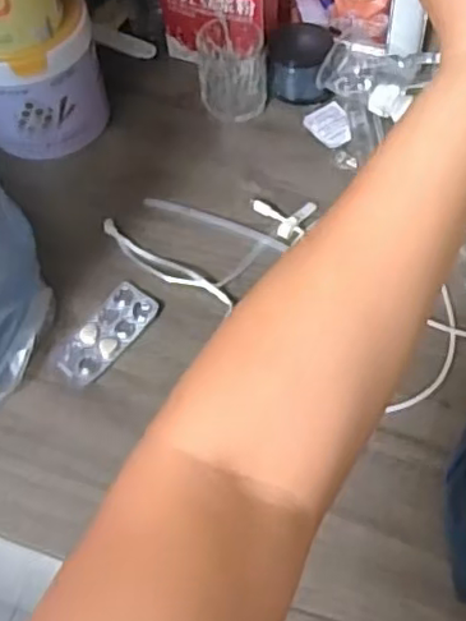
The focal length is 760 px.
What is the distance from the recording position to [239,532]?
0.277 m

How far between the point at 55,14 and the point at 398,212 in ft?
1.550

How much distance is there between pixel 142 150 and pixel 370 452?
1.216ft

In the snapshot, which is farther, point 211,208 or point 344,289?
point 211,208

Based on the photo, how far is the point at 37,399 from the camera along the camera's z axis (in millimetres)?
648

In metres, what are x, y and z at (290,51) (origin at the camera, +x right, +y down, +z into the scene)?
(0.063, -0.286, 0.804)

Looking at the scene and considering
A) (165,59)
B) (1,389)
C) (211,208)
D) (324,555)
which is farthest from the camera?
(165,59)

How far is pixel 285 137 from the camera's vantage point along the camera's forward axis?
766 mm

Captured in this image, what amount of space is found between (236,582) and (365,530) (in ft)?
1.132

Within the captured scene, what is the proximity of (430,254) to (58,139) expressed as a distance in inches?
20.75

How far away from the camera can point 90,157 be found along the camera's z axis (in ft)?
2.495

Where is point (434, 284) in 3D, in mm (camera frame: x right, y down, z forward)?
(84, -12, 314)

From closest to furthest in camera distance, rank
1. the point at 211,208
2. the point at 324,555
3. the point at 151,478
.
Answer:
the point at 151,478 → the point at 324,555 → the point at 211,208

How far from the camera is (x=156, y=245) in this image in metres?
0.707

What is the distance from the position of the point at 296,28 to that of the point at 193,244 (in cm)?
28.1

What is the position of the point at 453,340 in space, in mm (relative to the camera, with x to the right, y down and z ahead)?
(186, 23, 641)

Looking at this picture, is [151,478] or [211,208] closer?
[151,478]

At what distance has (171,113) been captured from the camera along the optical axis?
30.99 inches

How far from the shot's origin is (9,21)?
2.041 ft

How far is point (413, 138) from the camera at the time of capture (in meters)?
0.304

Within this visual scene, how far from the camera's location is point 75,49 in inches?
27.07

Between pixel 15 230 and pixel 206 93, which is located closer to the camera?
pixel 15 230

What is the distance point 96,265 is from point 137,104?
20.5cm
